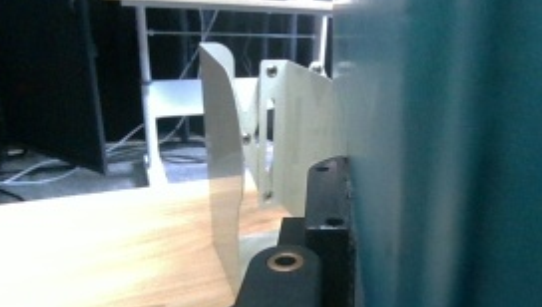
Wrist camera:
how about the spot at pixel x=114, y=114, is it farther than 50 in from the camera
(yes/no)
yes
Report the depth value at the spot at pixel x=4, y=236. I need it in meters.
About 0.393 m from the camera.
